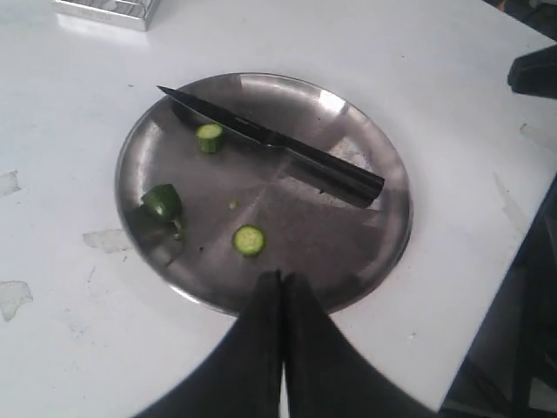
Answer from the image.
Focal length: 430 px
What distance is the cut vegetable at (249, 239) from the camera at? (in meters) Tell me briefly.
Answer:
The range from the camera to the cut vegetable at (249, 239) is 0.345 m.
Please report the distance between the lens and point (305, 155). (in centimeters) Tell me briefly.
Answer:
The z-distance from the camera to point (305, 155) is 40.7 cm.
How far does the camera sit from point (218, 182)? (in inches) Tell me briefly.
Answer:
Point (218, 182) is at a depth of 15.4 in.
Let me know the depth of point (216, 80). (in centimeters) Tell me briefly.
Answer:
From the lens, point (216, 80) is about 44.9 cm away.
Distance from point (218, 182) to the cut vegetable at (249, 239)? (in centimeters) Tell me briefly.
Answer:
The 3D distance between the cut vegetable at (249, 239) and point (218, 182) comes to 7.2 cm.
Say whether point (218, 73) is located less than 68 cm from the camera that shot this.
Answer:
Yes.
